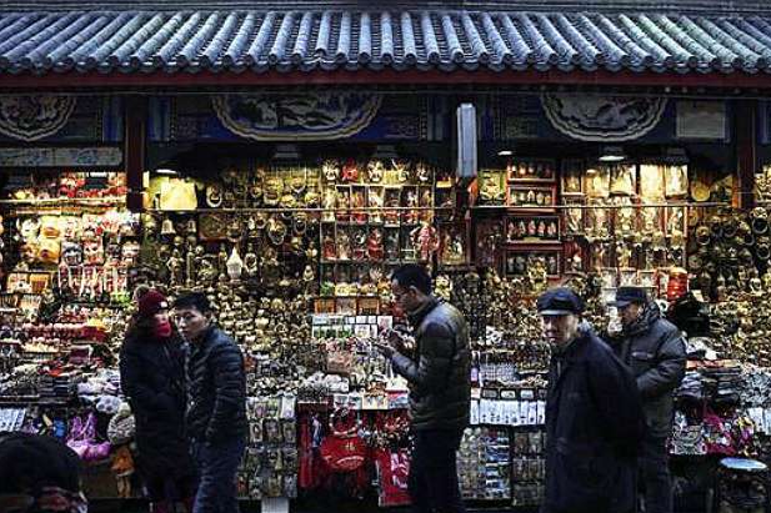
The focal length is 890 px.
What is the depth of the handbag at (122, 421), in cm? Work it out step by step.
Edge pixels: (121, 403), (121, 444)
True span ≈ 33.0 cm
Span in the image = 444 - 403 = 41 px
Distance from the camera = focal length · true span / span in the image = 890 · 33.0 / 41 = 716.3 cm
